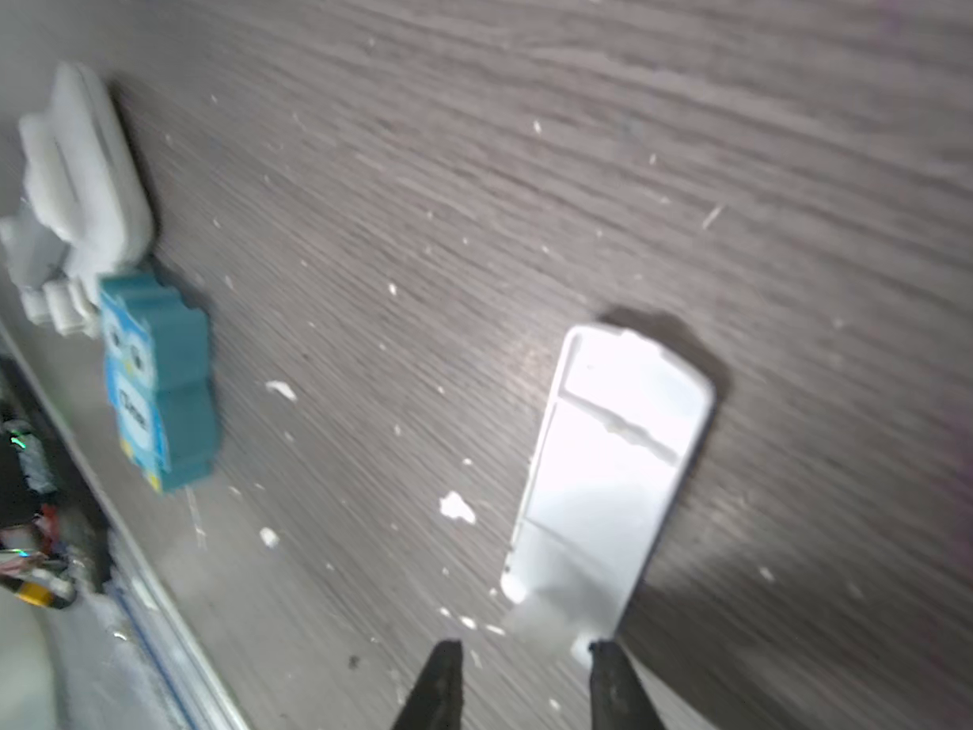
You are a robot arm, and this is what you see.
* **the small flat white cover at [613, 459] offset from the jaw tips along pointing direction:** 1.5 cm
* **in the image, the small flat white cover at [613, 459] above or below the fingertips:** above
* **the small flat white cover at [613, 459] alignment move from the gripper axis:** right 1.6 cm; up 3.1 cm
